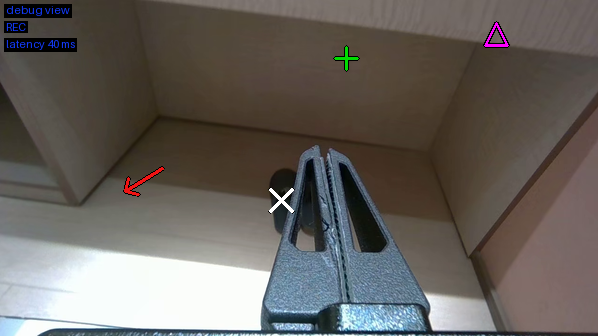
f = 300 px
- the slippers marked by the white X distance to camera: 38.4 in
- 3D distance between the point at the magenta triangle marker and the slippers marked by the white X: 27.4 in
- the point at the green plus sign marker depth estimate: 41.6 in
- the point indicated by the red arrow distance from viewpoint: 38.1 in
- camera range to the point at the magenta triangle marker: 19.8 in
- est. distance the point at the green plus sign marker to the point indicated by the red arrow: 33.9 in
